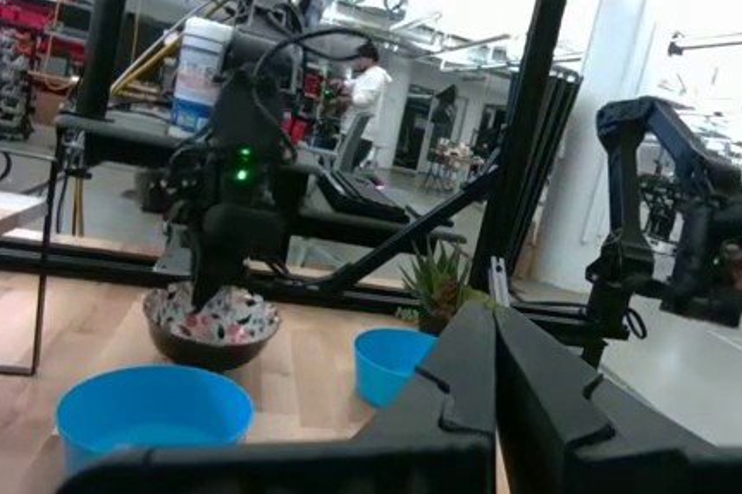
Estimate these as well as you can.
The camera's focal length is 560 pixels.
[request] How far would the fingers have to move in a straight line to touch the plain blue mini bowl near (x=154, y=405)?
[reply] Something like 393 mm.
